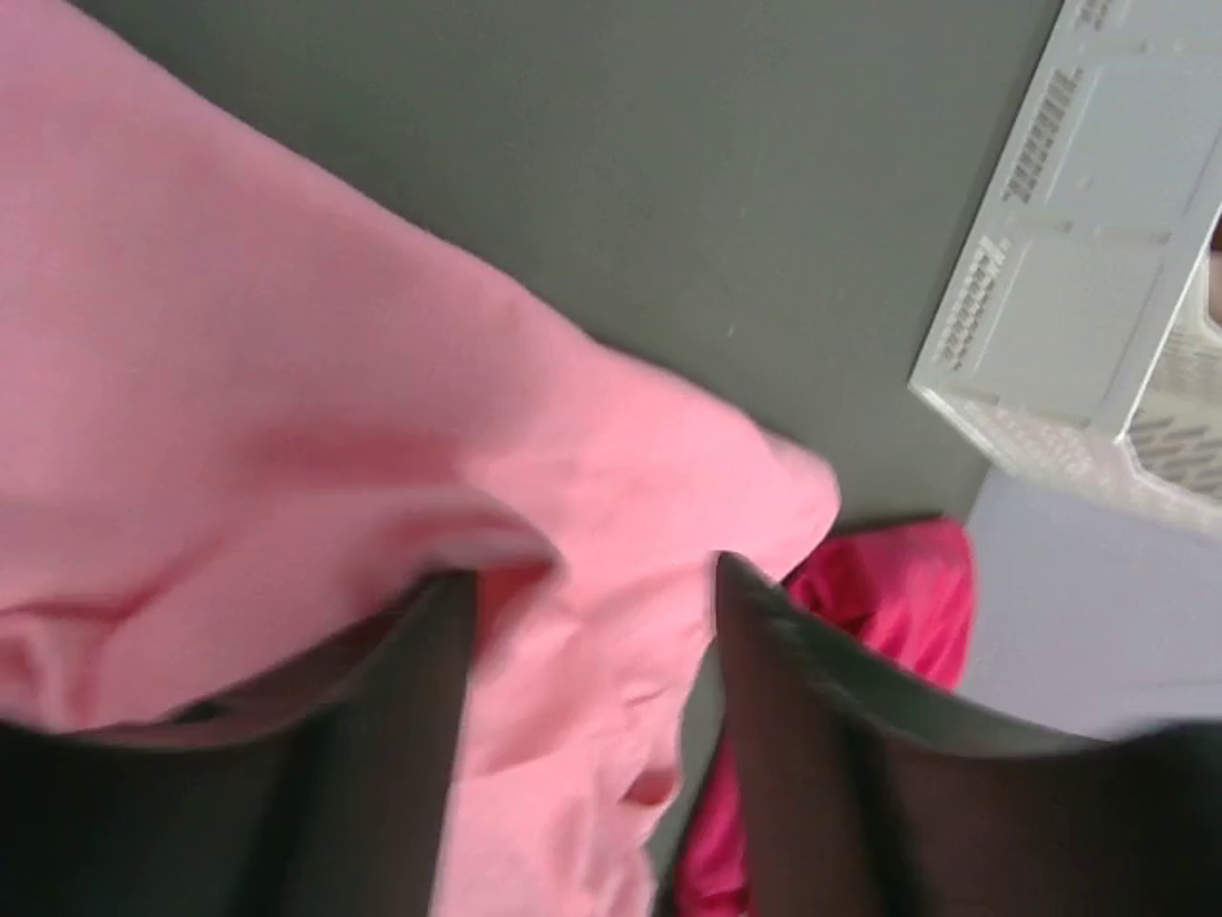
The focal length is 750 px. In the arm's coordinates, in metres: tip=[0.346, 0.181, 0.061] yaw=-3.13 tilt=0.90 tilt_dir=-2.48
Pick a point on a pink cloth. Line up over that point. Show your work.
Pink cloth: pixel (277, 405)
Spot straight below the gripper: (514, 526)
Error right in the picture ~ -0.041 m
Error up in the picture ~ 0.033 m
Picture right, in the arm's axes = (cos(yaw), sin(yaw)) = (cos(-3.13), sin(-3.13)) = (-1.000, -0.012)
Picture up, in the arm's axes = (-sin(yaw), cos(yaw)) = (0.012, -1.000)
Move = error right * picture right + error up * picture up = -0.041 * (-1.000, -0.012) + 0.033 * (0.012, -1.000) = (0.041, -0.033) m
Target = tip + move = (0.346, 0.181) + (0.041, -0.033) = (0.387, 0.148) m
Distance to move = sqrt(0.041**2 + (-0.033)**2) = 0.053 m
Already lined up (within 0.02 m)? 0.053 >= 0.02, so no
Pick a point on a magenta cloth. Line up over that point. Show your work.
Magenta cloth: pixel (898, 587)
Spot straight below the gripper: (514, 526)
Error right in the picture ~ 0.192 m
Error up in the picture ~ -0.090 m
Picture right, in the arm's axes = (cos(yaw), sin(yaw)) = (cos(-3.13), sin(-3.13)) = (-1.000, -0.012)
Picture up, in the arm's axes = (-sin(yaw), cos(yaw)) = (0.012, -1.000)
Move = error right * picture right + error up * picture up = 0.192 * (-1.000, -0.012) + (-0.090) * (0.012, -1.000) = (-0.193, 0.088) m
Target = tip + move = (0.346, 0.181) + (-0.193, 0.088) = (0.153, 0.269) m
Distance to move = sqrt((-0.193)**2 + 0.088**2) = 0.212 m
Already lined up (within 0.02 m)? 0.212 >= 0.02, so no
